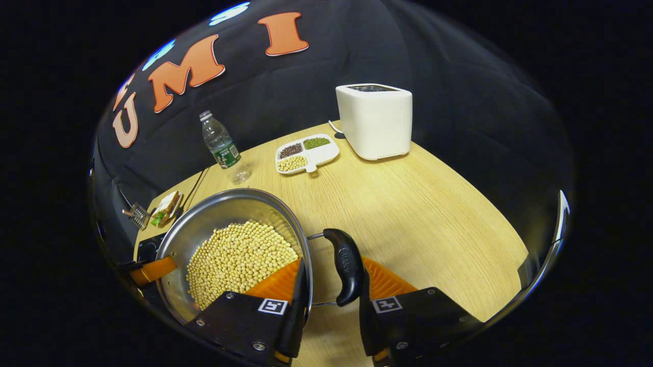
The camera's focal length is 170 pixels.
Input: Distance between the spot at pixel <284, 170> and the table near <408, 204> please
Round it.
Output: about 0.26 m
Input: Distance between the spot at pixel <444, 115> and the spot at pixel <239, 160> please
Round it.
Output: about 0.76 m
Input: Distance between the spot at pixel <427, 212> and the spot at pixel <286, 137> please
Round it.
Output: about 0.51 m
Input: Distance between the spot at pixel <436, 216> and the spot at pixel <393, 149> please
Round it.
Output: about 0.17 m
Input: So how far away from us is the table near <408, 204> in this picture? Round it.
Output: about 0.23 m
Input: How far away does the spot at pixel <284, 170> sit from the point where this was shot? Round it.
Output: about 0.34 m
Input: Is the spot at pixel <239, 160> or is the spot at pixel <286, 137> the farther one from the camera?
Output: the spot at pixel <286, 137>
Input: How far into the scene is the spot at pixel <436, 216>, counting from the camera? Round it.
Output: about 0.20 m
